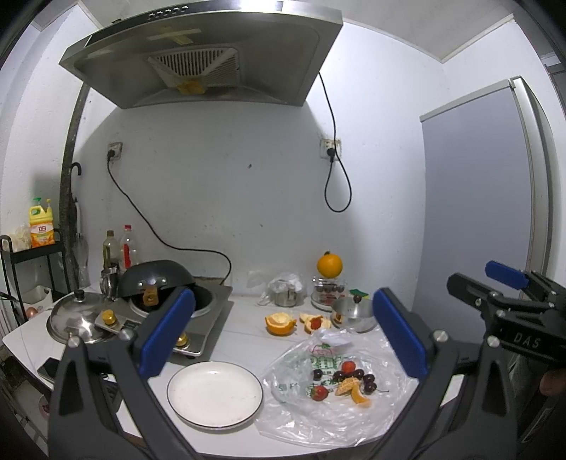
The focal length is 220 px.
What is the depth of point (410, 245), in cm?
95.3
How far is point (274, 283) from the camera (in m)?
0.792
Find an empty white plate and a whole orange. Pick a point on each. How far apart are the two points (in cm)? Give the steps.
Empty white plate: pixel (214, 392), depth ≈ 32.3 cm
Whole orange: pixel (329, 265), depth ≈ 75.1 cm
Gap in the image plane ≈ 36.0 cm
Depth gap = 75.1 − 32.3 = 42.8 cm
Distance = √(gap in the image plane² + depth gap²) = √(36.0² + 42.8²) = 55.9 cm
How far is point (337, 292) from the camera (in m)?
0.763
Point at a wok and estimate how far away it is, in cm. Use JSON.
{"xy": [155, 280], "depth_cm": 55.5}
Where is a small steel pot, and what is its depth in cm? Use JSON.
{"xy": [354, 313], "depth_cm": 60.4}
